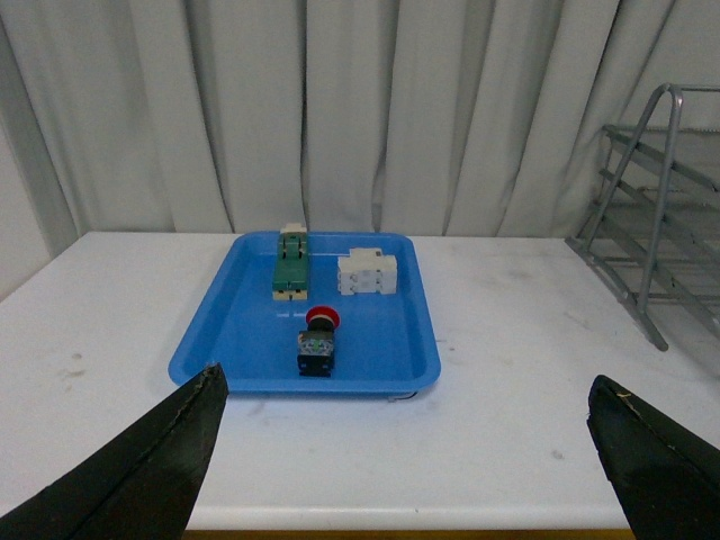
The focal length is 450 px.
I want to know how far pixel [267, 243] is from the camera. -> 68.4 centimetres
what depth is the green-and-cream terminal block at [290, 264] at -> 60.6 centimetres
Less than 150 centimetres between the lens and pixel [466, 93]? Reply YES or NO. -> YES
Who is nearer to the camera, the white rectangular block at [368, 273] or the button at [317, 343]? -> The button
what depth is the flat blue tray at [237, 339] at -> 51.4 centimetres
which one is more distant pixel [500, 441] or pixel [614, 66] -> Pixel [614, 66]
